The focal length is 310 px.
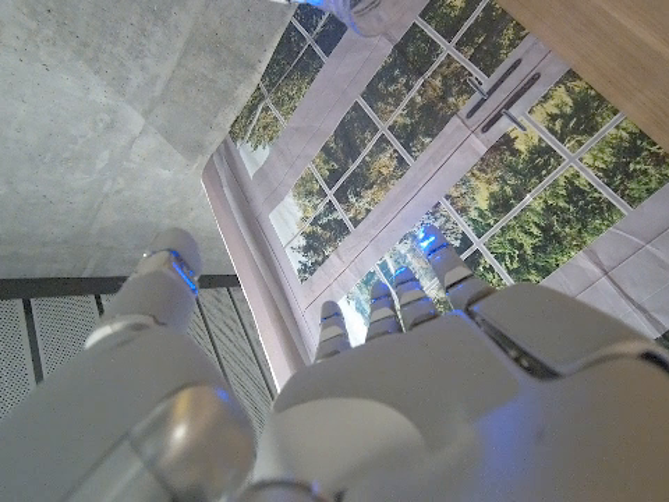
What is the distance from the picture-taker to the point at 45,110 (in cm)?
86.3

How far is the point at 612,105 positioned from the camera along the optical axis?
1.518 feet

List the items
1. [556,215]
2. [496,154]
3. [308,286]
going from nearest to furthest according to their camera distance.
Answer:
[556,215] → [496,154] → [308,286]

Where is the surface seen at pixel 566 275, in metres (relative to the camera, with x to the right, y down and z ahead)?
(0.385, 0.037, 0.478)

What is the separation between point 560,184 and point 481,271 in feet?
0.615

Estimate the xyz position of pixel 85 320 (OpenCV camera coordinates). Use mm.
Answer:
(-898, 233, 1240)

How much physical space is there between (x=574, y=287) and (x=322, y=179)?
0.592 meters

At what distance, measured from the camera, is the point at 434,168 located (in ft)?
2.084

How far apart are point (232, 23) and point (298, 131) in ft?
1.071

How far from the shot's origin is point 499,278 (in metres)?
0.539

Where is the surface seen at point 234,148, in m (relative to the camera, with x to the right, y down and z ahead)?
(-0.317, -0.305, 1.063)

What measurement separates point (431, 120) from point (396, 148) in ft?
0.297

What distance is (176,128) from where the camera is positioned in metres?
1.056

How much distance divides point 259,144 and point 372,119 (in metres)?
0.400

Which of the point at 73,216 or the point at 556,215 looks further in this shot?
the point at 73,216

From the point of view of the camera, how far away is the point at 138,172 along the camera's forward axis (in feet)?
3.644

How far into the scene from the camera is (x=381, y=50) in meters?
0.739

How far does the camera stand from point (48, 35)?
0.759 metres

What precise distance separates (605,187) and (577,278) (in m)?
0.140

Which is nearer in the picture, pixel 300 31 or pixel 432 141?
pixel 432 141

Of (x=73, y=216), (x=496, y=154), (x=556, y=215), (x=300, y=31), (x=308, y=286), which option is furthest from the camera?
(x=73, y=216)

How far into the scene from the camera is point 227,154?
1.082m

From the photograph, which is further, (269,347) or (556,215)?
(269,347)
